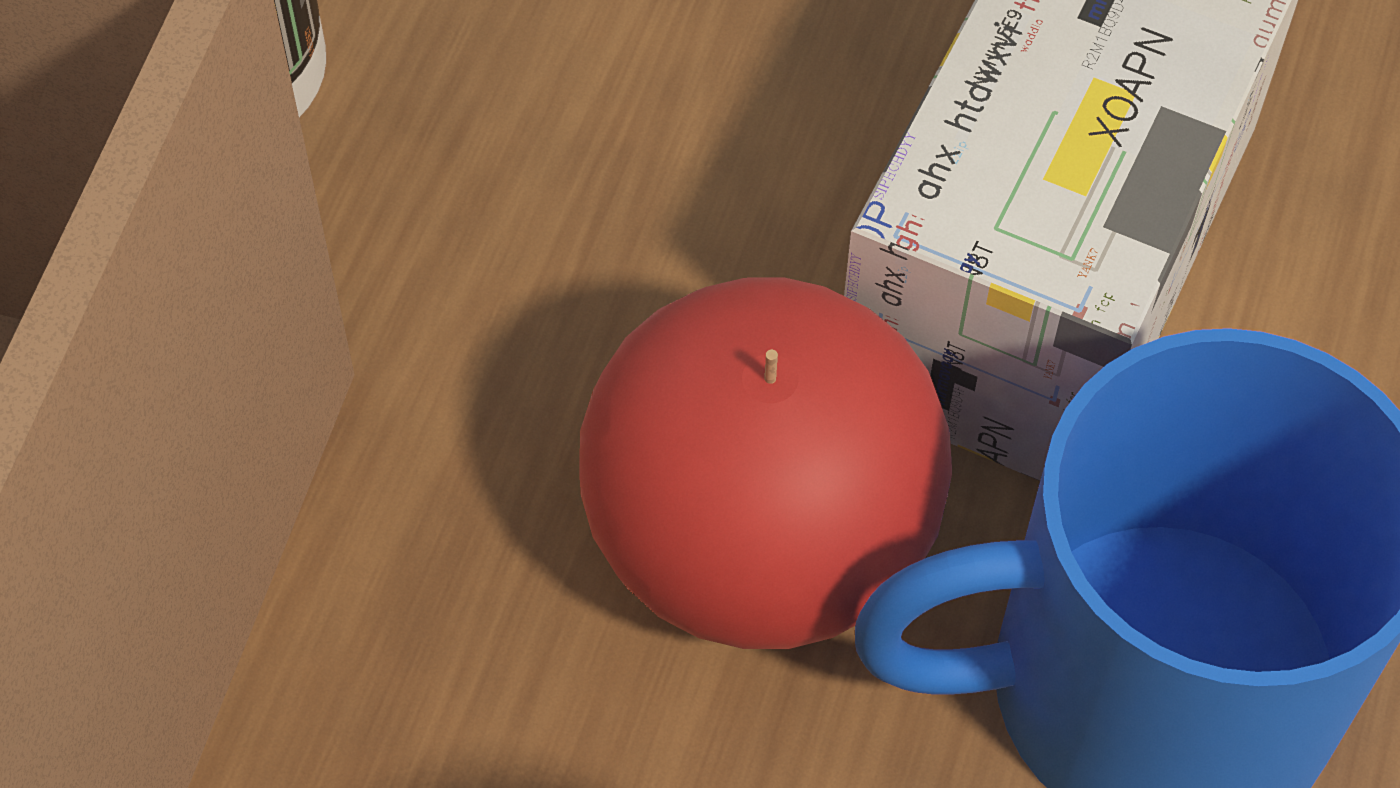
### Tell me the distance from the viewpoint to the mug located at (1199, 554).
Roughly 62.4 centimetres.

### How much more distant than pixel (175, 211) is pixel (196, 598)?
Something like 7.4 centimetres.

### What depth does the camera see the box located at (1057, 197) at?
The depth is 58.7 centimetres.

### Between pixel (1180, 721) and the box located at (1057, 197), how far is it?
About 12.3 centimetres.

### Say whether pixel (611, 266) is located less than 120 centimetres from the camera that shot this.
yes

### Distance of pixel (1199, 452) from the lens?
The camera is 59.4 centimetres from pixel (1199, 452).

